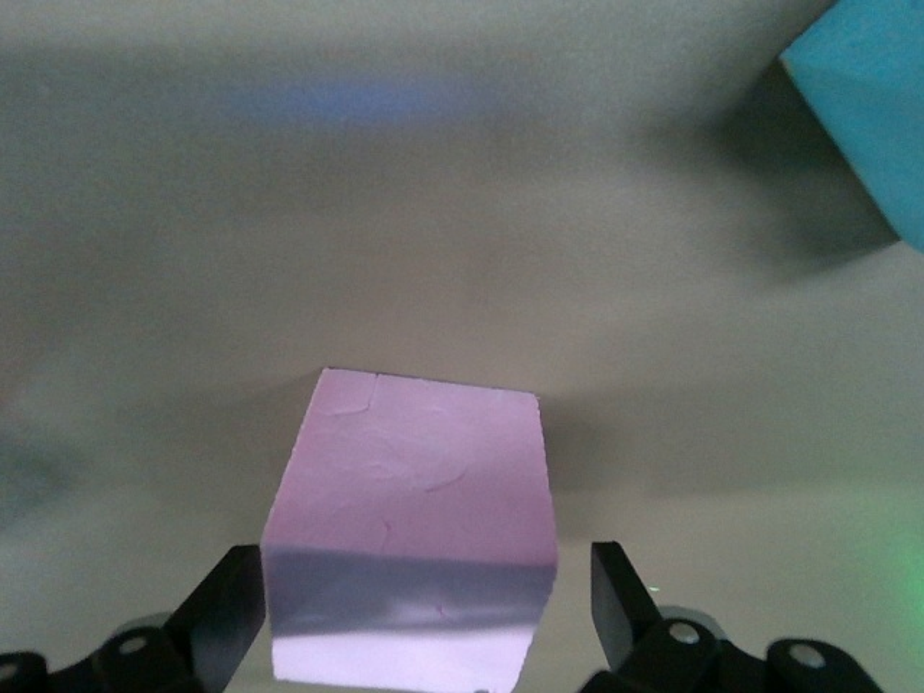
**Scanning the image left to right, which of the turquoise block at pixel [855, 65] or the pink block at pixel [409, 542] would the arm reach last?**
The turquoise block

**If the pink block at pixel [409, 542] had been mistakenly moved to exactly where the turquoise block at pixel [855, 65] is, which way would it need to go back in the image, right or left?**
Left

